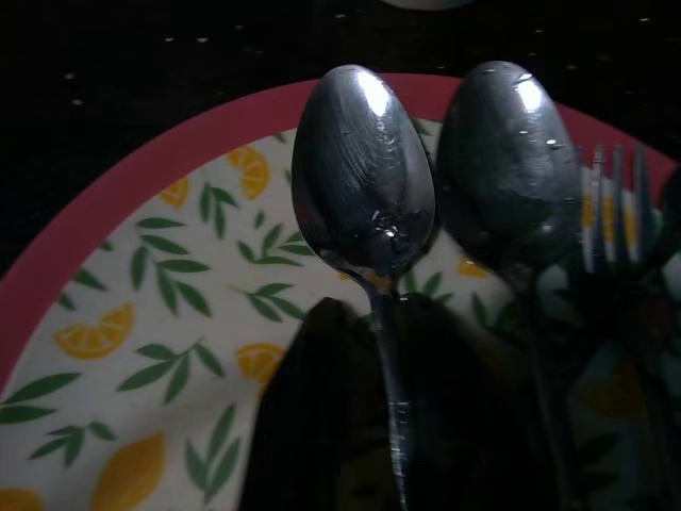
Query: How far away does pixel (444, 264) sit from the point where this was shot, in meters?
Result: approx. 0.114 meters
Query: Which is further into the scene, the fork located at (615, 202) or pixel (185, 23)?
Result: pixel (185, 23)
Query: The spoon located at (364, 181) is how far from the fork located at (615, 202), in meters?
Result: approx. 0.071 meters
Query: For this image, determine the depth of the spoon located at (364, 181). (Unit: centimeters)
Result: approx. 10.4 centimeters
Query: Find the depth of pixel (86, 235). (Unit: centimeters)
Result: approx. 11.7 centimeters
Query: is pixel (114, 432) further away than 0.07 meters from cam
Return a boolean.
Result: true
